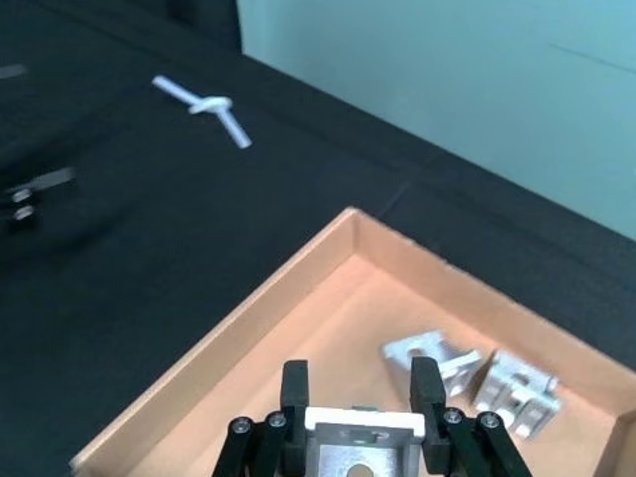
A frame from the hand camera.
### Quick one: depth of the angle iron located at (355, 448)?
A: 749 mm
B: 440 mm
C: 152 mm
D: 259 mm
C

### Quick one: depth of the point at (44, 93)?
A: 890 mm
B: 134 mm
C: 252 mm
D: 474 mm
D

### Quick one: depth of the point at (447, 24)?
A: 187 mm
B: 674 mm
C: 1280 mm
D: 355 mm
B

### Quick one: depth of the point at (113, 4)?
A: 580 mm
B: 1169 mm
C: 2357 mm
A

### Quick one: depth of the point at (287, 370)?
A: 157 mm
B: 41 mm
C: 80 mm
A

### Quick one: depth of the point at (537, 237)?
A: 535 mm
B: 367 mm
B

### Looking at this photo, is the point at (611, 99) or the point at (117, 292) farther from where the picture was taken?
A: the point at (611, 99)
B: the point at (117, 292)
A

